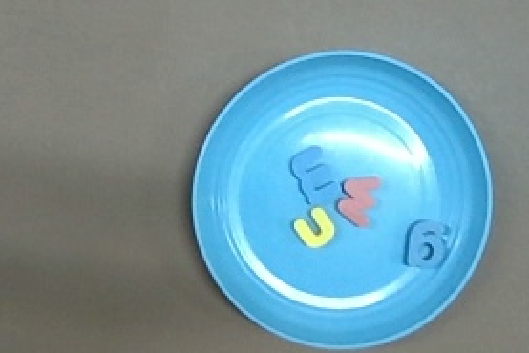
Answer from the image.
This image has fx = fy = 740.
Edge to edge, the blue plate spans 19.6 cm.
In camera coordinates, the blue plate has a depth of 49.8 cm.
